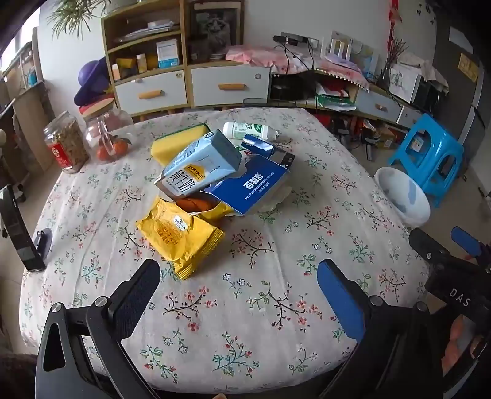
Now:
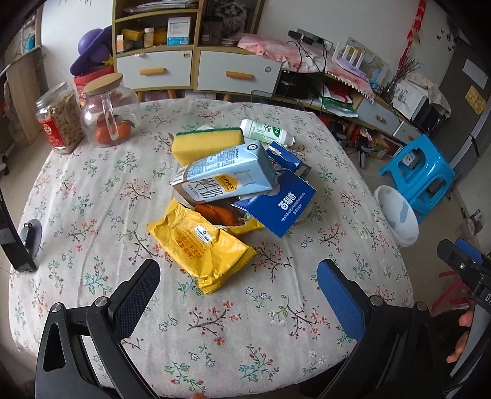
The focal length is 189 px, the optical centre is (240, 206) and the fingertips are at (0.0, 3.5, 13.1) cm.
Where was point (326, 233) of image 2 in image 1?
[315, 217]
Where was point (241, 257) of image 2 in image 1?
[209, 239]
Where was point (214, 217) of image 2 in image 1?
[193, 208]
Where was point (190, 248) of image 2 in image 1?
[168, 236]
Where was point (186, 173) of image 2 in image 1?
[164, 170]
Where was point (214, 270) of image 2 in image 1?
[185, 253]
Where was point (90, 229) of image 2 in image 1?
[90, 229]
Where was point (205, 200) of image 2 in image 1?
[183, 194]
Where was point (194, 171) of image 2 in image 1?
[169, 167]
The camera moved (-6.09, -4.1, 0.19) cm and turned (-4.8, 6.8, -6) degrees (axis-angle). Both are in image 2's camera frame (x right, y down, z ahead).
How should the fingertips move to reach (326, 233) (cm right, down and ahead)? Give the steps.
Match in image 1: (315, 217)
Lens distortion: too large to triangulate
Depth ≈ 28.2 cm
Right of the camera ≈ 14.2 cm
Down from the camera ≈ 4.4 cm
From the fingertips = (right, down, depth) - fingertips = (14.2, 4.4, 28.2) - (0.0, 3.5, 13.1) = (14.2, 0.9, 15.1) cm
Would closing now pinch that exact spot? no
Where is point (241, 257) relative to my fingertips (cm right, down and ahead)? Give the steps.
Match in image 1: (209, 239)
Lens distortion: small
Without the rotation = (209, 239) rotated by (4.8, -6.8, 6) degrees = (183, 219)
Shift in x = 183 - 241 = -58 px
Pixels from centre = 183 - 240 = -57 px
Depth = (focal length · move right - pixels from centre · move ahead) / shift = (189 · (-6.09) - (-57) · 0.19) / (-58) = (-1151.01 - (-10.83)) / (-58) = -1140.18 / (-58) = 19.7 cm
Right of the camera ≈ 0.2 cm
Down from the camera ≈ 5.5 cm
From the fingertips = (right, down, depth) - fingertips = (0.2, 5.5, 19.7) - (0.0, 3.5, 13.1) = (0.2, 2.0, 6.6) cm
Would closing now pinch that exact spot? no
